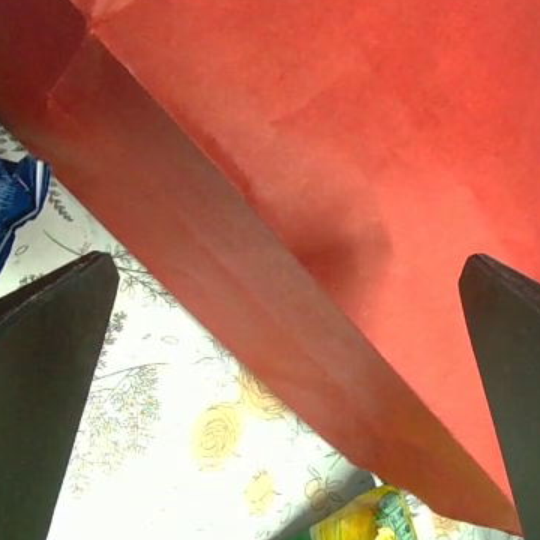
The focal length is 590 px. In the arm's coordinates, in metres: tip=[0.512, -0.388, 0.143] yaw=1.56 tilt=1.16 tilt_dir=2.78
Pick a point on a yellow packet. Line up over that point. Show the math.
Yellow packet: pixel (375, 516)
Going straight down, the gripper lands at: (272, 265)
Gap right in the picture ≈ 0.130 m
Gap up in the picture ≈ -0.119 m
Picture right, in the arm's axes = (cos(yaw), sin(yaw)) = (cos(1.56), sin(1.56)) = (0.011, 1.000)
Picture up, in the arm's axes = (-sin(yaw), cos(yaw)) = (-1.000, 0.011)
Move = gap right · picture right + gap up · picture up = 0.130 · (0.011, 1.000) + (-0.119) · (-1.000, 0.011) = (0.120, 0.129) m
New position = tip + move = (0.512, -0.388) + (0.120, 0.129) = (0.632, -0.259) m
Distance to move = √(0.120² + 0.129²) = 0.176 m
Lined up before the move (within 0.02 m)? 0.176 ≥ 0.02, so no
